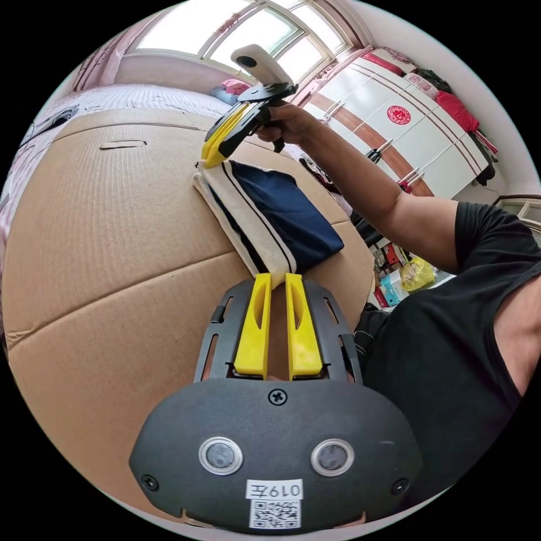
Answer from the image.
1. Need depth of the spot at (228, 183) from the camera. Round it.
approx. 23 cm
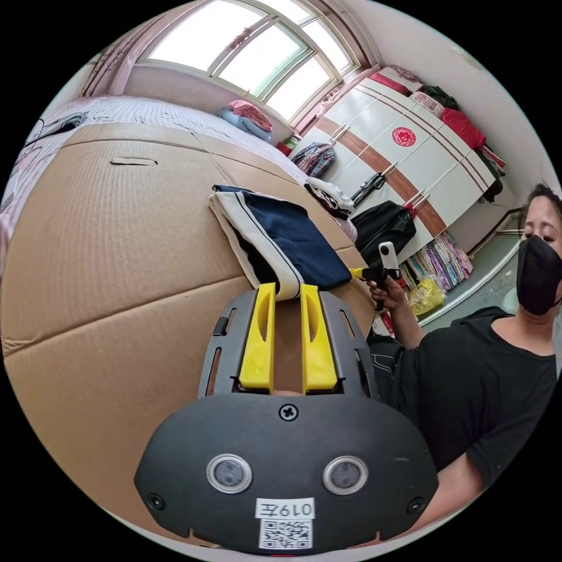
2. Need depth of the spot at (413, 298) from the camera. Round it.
approx. 176 cm
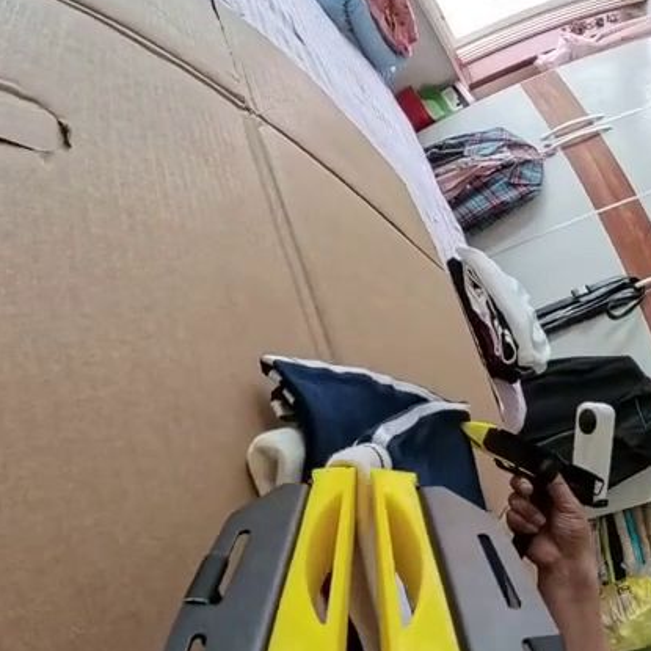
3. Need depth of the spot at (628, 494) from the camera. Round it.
approx. 184 cm
